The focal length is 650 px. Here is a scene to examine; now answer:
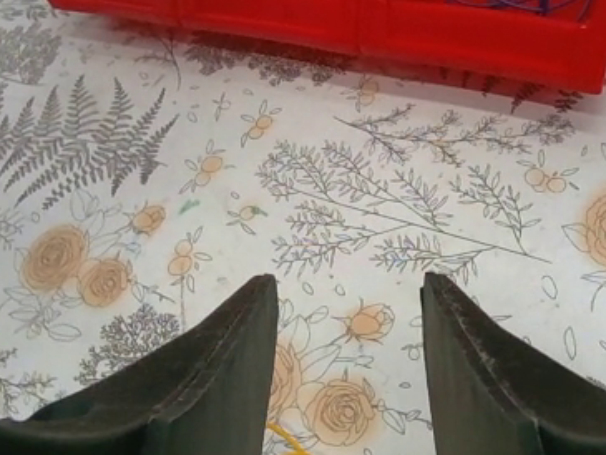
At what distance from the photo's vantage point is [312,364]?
0.278m

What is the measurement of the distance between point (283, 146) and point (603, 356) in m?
0.188

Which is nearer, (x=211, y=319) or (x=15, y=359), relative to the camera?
(x=211, y=319)

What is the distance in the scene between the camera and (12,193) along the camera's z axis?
40.1 centimetres

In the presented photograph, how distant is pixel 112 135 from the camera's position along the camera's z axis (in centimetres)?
39.8

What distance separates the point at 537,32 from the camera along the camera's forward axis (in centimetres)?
27.2

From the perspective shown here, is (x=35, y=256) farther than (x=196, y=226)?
Yes

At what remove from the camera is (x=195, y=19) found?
37.6 cm

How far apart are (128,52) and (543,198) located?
0.945ft

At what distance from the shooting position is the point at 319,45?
0.337 m

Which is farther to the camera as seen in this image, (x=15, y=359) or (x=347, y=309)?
(x=15, y=359)

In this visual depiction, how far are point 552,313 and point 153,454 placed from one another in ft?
0.729

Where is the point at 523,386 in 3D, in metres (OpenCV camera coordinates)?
(0.028, 0.020, 0.082)

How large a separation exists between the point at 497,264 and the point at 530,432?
219mm

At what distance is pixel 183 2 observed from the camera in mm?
375

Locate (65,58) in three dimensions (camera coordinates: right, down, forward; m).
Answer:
(-0.162, -0.116, 0.455)

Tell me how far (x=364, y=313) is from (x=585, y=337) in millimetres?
90

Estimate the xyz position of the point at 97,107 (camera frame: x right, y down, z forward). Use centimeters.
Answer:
(-12.8, -7.6, 41.7)

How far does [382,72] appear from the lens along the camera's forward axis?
1.146ft

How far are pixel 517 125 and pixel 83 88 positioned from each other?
278 mm

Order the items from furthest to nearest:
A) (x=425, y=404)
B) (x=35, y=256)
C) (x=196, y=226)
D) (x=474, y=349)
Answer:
1. (x=35, y=256)
2. (x=196, y=226)
3. (x=425, y=404)
4. (x=474, y=349)

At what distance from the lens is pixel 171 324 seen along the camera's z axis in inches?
12.35

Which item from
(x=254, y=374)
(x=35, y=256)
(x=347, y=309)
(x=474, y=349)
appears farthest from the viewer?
(x=35, y=256)
